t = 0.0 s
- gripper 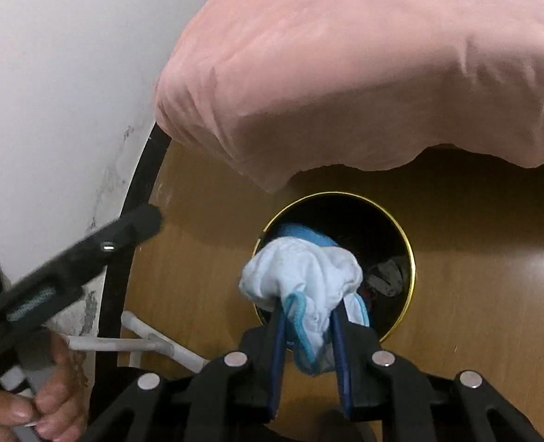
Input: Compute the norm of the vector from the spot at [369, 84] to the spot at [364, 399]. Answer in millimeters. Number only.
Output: 287
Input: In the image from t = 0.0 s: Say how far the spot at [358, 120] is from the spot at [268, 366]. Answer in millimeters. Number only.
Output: 308
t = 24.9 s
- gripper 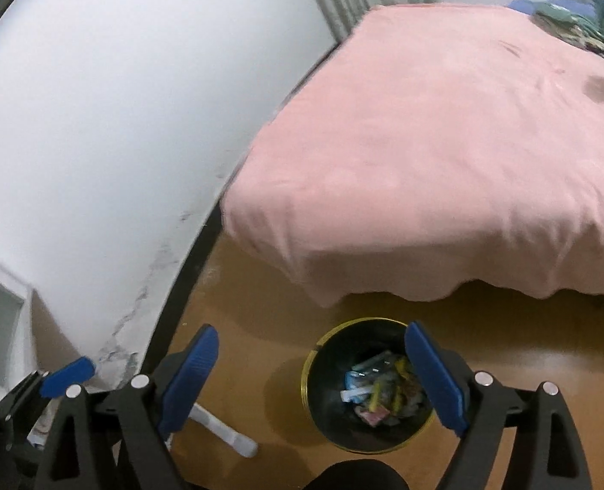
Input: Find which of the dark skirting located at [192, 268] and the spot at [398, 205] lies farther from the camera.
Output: dark skirting located at [192, 268]
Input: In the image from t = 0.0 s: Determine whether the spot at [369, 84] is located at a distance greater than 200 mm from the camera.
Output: Yes.
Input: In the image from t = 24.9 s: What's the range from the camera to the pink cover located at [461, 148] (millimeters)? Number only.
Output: 330
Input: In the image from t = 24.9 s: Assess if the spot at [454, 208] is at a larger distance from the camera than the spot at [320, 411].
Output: No.
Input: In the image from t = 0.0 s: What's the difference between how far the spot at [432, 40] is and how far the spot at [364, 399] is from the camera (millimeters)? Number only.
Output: 145
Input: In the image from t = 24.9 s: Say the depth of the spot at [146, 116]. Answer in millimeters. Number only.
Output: 782
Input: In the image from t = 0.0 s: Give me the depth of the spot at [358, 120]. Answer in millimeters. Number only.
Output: 316
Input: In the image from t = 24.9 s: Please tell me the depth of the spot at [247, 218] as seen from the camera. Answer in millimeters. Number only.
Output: 485
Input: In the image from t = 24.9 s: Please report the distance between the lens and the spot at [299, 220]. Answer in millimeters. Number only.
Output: 403
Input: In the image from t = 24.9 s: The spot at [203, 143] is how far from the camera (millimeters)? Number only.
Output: 1047
